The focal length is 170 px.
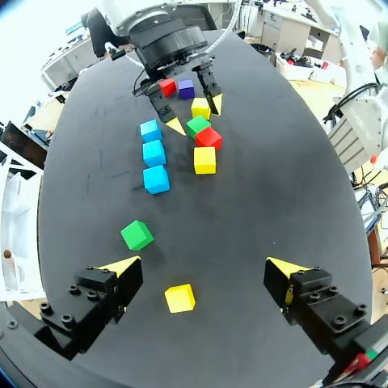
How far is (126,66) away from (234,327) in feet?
2.390

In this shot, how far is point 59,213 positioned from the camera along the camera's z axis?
0.276m

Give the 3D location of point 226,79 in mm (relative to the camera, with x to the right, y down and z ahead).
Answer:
(74, -275, 336)

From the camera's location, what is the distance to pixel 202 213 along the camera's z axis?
244 mm

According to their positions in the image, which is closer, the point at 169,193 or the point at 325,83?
the point at 169,193

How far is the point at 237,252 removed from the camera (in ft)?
0.722

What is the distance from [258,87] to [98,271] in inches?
16.97

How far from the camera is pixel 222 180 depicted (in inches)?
10.10

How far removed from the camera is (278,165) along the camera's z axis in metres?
0.254

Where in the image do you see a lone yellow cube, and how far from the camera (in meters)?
(178, 298), 0.182 meters

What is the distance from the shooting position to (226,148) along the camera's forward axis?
272mm

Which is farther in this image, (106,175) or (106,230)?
(106,175)

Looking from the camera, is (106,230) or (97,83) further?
(97,83)

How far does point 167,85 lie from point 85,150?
229 millimetres

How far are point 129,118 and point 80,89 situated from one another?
1.202 feet

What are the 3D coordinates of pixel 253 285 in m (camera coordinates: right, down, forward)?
(0.081, 0.126, 0.202)

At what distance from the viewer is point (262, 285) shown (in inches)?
7.88

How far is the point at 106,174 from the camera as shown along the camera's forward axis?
286mm
